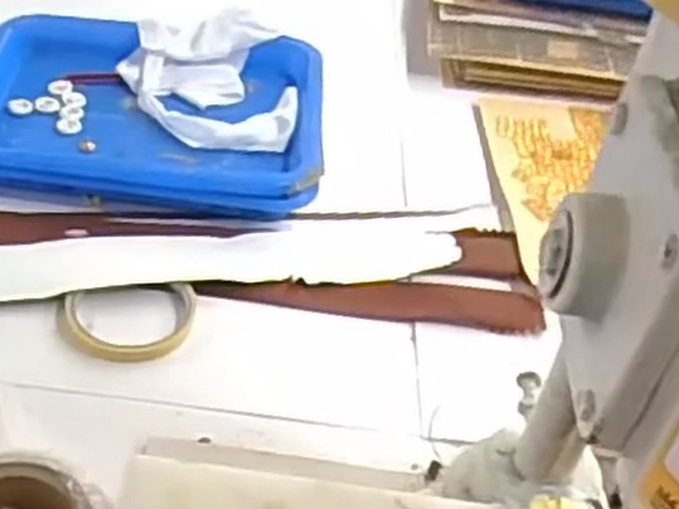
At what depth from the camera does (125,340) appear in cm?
63.4

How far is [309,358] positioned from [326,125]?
0.263m

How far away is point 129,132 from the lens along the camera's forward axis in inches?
30.40

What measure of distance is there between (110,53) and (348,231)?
0.948ft

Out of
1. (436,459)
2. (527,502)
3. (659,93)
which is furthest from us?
(436,459)

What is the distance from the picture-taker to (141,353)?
63.0 cm

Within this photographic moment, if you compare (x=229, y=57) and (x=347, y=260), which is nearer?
(x=347, y=260)

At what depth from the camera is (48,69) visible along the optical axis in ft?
2.782

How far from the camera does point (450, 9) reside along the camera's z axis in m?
0.956

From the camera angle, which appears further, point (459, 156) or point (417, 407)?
point (459, 156)

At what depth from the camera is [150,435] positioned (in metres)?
0.580

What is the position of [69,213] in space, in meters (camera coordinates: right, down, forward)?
(-0.199, -0.030, 0.715)

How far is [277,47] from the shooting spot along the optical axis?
2.821 feet

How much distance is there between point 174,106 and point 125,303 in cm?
20.7

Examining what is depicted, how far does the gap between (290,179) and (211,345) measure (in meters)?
0.154

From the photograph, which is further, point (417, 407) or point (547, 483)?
point (417, 407)

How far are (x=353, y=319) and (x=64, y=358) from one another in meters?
0.198

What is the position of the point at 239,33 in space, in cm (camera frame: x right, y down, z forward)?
(-8.6, -18.7, 84.1)

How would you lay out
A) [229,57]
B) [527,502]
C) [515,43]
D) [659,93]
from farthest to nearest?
[515,43]
[229,57]
[527,502]
[659,93]

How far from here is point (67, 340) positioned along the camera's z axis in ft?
2.050

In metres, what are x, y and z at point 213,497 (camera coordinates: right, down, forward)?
(-0.063, 0.121, 0.485)

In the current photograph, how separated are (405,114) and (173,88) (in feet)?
0.676

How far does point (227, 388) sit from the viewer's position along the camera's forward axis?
2.043 feet
